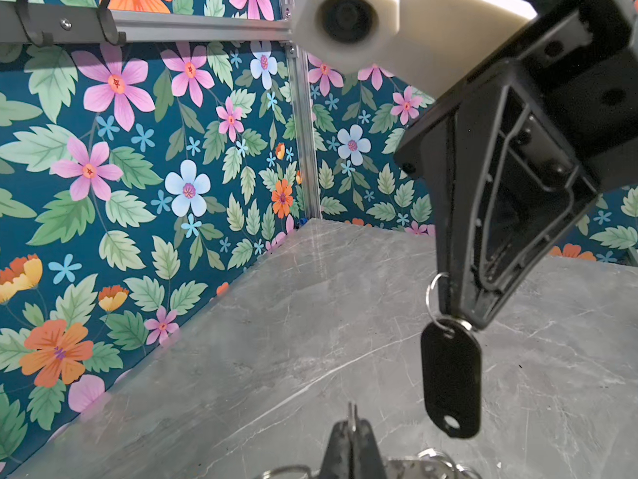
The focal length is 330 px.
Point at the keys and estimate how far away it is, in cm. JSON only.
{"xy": [451, 378], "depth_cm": 11.7}
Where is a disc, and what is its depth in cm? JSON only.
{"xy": [404, 472], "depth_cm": 7.2}
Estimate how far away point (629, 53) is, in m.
0.10
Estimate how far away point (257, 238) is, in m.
0.72
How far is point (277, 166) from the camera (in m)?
0.75
